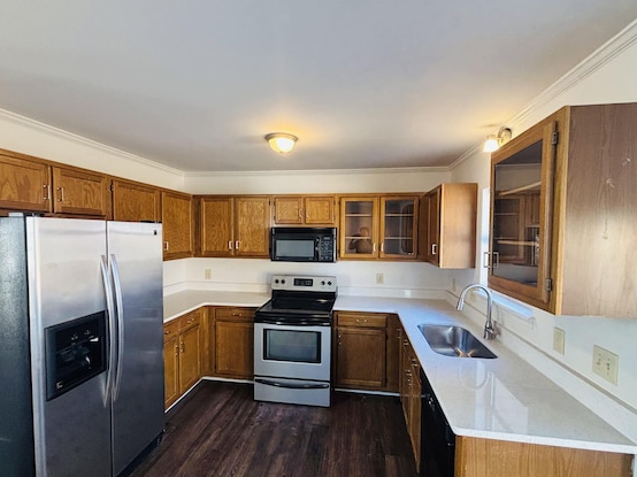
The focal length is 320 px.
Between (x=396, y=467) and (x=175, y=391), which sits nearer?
(x=396, y=467)

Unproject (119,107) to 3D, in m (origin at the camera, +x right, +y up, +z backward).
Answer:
(-1.19, 0.78, -1.96)

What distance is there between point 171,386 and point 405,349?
82.9 inches

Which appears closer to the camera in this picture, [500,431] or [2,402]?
[500,431]

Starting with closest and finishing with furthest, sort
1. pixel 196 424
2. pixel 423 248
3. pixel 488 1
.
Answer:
pixel 488 1 → pixel 196 424 → pixel 423 248

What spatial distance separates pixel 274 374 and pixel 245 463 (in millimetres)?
905

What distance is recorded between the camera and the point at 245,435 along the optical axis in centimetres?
256

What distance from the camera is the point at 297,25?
1192 millimetres

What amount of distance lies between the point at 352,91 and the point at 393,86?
0.21m

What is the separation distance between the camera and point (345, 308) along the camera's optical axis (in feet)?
10.5

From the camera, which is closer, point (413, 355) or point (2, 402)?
point (2, 402)

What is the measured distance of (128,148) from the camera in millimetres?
2938

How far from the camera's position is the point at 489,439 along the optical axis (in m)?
1.23

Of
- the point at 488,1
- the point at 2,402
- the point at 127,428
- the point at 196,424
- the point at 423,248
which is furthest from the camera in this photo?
the point at 423,248

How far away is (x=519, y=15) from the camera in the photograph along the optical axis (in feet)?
3.70

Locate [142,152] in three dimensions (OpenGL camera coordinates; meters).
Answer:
(-1.66, 0.81, -3.06)

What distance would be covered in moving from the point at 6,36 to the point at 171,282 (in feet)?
9.50

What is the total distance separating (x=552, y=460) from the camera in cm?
119

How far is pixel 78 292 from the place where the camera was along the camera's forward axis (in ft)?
5.68

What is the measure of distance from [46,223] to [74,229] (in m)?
0.16

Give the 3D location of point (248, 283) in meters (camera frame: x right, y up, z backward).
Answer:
(-0.87, -0.57, -4.00)

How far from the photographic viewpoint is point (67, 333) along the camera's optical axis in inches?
65.1

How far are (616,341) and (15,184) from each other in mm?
3083
